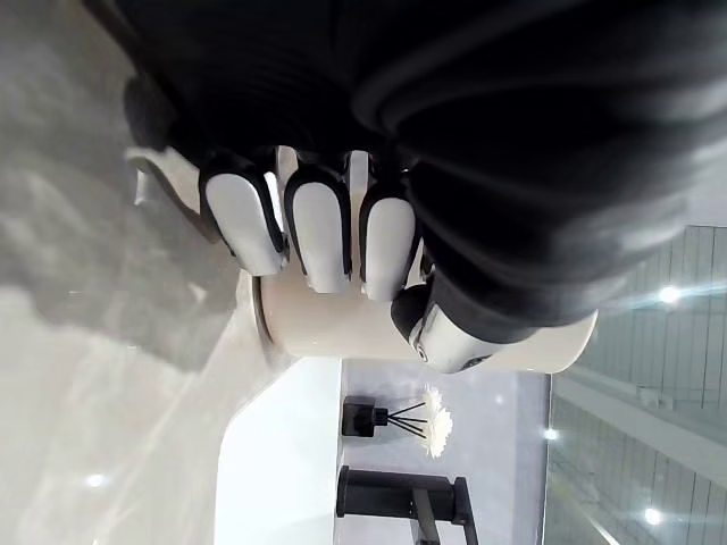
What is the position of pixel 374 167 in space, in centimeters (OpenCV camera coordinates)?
(0.0, -3.1, 9.0)

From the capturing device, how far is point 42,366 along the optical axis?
0.065 m

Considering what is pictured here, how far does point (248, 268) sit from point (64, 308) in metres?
0.051

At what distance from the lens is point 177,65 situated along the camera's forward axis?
63 millimetres

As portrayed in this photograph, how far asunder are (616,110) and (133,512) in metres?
0.137

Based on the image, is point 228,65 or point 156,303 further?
point 156,303

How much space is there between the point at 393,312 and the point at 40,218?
0.092 meters

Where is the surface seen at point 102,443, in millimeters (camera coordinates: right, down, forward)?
(-64, 37, 81)

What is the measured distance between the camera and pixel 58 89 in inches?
2.43

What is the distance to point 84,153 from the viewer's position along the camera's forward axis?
69 millimetres

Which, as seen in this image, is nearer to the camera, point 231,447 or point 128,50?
point 128,50

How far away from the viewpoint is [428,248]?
0.072m

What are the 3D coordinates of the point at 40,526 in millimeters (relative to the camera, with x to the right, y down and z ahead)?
(-65, 47, 65)

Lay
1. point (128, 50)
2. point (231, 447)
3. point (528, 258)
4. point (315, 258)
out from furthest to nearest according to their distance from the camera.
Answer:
point (231, 447) > point (315, 258) > point (128, 50) > point (528, 258)

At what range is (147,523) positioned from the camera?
0.101 metres

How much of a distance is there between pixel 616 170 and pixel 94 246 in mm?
96

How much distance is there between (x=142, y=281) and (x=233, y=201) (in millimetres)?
31

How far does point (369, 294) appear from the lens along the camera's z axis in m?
0.120

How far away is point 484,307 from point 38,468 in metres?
0.092

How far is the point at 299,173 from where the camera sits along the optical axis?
3.49 inches

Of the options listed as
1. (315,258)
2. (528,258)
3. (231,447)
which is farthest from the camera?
(231,447)

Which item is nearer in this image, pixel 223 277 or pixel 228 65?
pixel 228 65

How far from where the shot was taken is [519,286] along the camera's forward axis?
6.3 centimetres
